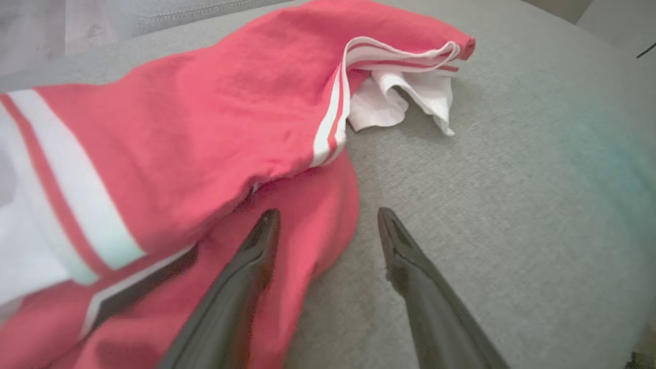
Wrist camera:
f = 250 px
For pixel (485, 71) and pixel (365, 202), how much farther from the camera is the first, in cm? Use a full sentence.
=> The distance from the camera to pixel (485, 71) exceeds that to pixel (365, 202) by 9.4 cm.
Give me the depth of pixel (62, 62). (in cm) Use a full sentence.
=> The estimated depth of pixel (62, 62) from the camera is 21.3 cm.
Pixel (543, 287): less than 20 cm from camera?
=> yes
Measure pixel (518, 283) to pixel (201, 104), straight line. (in cm) Use a full sentence.
=> Going straight from pixel (518, 283) to pixel (201, 104) covers 19.6 cm.
What distance is there between pixel (543, 287) and pixel (62, 62), in cm? Use a full sentence.
=> The estimated distance from pixel (62, 62) to pixel (543, 287) is 41.0 cm.
Find which of pixel (589, 219) and pixel (201, 104) lies farther from the camera. Use a full sentence.
=> Of pixel (589, 219) and pixel (201, 104), the one with the larger depth is pixel (589, 219).
